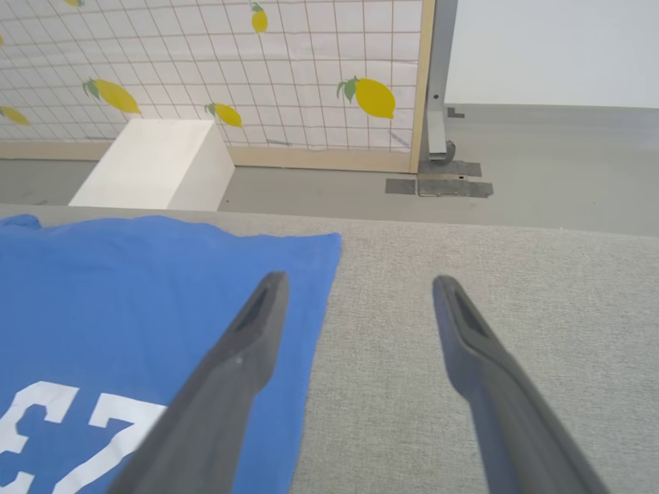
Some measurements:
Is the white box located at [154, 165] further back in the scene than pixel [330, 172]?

No

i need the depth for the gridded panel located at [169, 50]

Roughly 74.0 centimetres

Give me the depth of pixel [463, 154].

Roughly 91.1 centimetres

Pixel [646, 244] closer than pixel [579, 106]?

Yes

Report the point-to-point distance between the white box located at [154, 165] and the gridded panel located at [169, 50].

Roughly 23.0 centimetres

